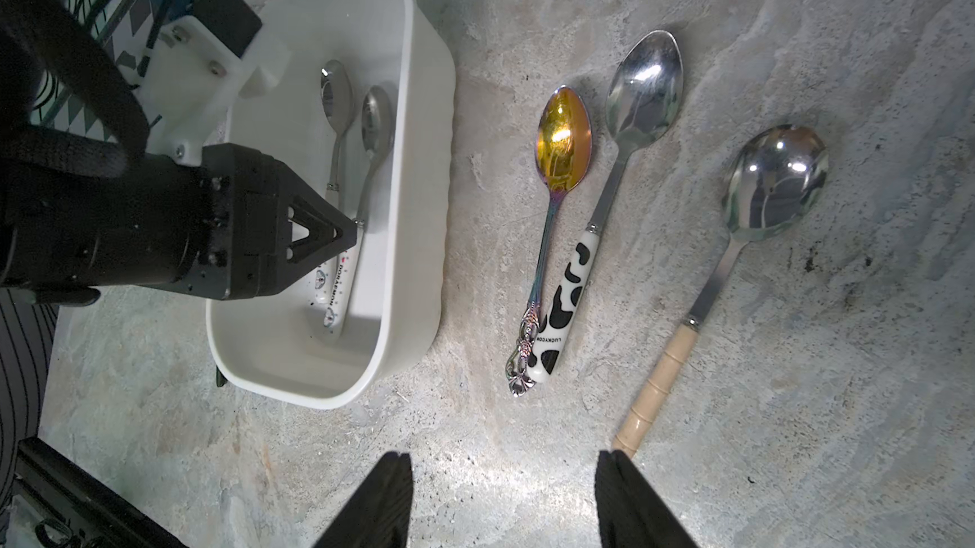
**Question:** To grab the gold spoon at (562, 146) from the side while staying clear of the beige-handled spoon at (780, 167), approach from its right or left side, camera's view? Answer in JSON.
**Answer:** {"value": "left"}

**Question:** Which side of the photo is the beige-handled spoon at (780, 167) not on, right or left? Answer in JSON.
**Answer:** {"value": "left"}

